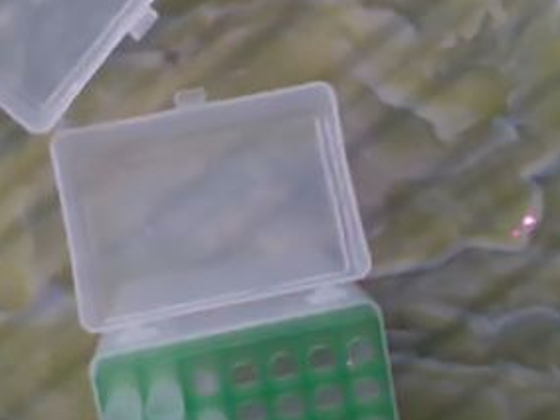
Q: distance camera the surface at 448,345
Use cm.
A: 53.1 cm, roughly.
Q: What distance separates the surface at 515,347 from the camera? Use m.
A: Close to 0.537 m.
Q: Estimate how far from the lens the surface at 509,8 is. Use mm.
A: Close to 496 mm.
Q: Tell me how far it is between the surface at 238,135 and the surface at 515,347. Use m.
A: Straight line: 0.208 m.
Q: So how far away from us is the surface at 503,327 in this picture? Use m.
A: 0.533 m or so.
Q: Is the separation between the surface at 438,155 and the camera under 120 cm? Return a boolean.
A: True
